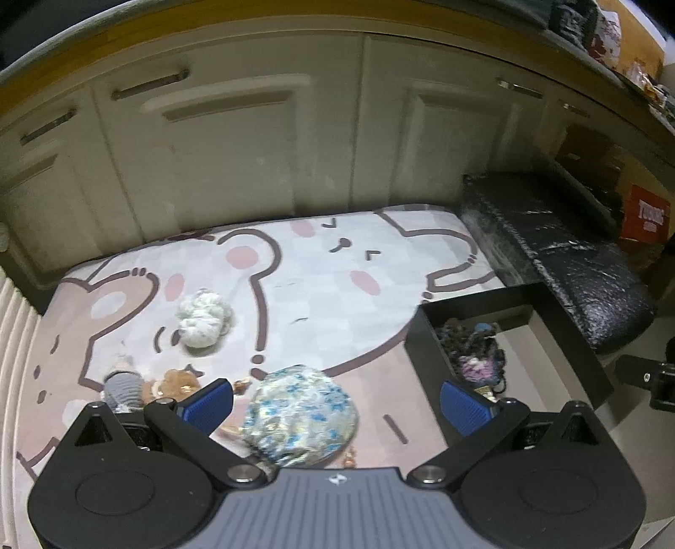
From where the picture was taken, the point at (265, 411) is about 26.5 centimeters away.
In camera coordinates, the point at (393, 288) has a depth of 41.5 centimeters.
Of the point at (552, 493) and the point at (414, 110), the one with the larger depth is the point at (414, 110).
The camera's distance to the point at (484, 354) comes out to 33.1 centimeters.
In camera coordinates, the point at (471, 92) has a depth of 35.0 centimeters.
The segment joining the point at (552, 493) and the point at (349, 78) has a length of 43.4 centimeters.
